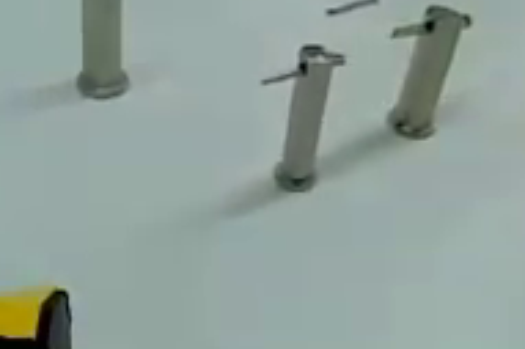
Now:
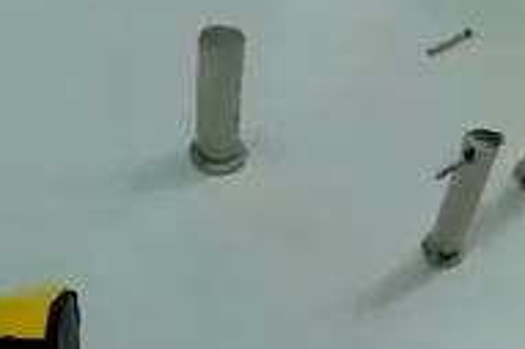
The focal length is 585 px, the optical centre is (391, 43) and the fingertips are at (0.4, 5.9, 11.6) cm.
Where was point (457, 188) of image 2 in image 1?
[298, 107]
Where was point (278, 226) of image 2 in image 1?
[142, 144]
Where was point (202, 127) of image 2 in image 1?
[87, 59]
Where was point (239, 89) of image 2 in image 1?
[119, 24]
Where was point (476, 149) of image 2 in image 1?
[311, 63]
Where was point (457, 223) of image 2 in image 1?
[305, 147]
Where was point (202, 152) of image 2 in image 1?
[87, 80]
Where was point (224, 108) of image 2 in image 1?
[106, 41]
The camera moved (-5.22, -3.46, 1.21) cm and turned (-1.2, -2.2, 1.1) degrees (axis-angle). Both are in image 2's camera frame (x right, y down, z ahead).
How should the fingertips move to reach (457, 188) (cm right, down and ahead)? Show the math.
Same point in image 1: (298, 107)
Lens distortion: small
Without the rotation = (298, 107) rotated by (1.2, 2.2, -1.1) degrees = (322, 96)
Parallax in x = 322 - 457 = -135 px
Pixels from centre = 322 - 391 = -69 px
Depth = (focal length * move right - pixels from centre * move ahead) / parallax = (585 * (-5.22) - (-69) * 1.21) / (-135) = (-3053.7 - (-83.49)) / (-135) = -2970.21 / (-135) = 22.0 cm
Right of the camera ≈ 2.6 cm
Down from the camera ≈ 5.6 cm
From the fingertips = (right, down, depth) - fingertips = (2.6, 5.6, 22.0) - (0.4, 5.9, 11.6) = (2.2, -0.3, 10.4) cm
Would the fingertips close on that exact spot? no
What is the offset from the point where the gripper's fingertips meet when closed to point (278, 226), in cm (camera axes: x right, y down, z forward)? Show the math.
Same point in image 1: (142, 144)
Lens distortion: too large to triangulate
Depth ≈ 23.2 cm
Right of the camera ≈ -4.7 cm
Down from the camera ≈ 7.6 cm
From the fingertips = (right, down, depth) - fingertips = (-4.7, 7.6, 23.2) - (0.4, 5.9, 11.6) = (-5.1, 1.7, 11.6) cm
Would the fingertips close on that exact spot? no
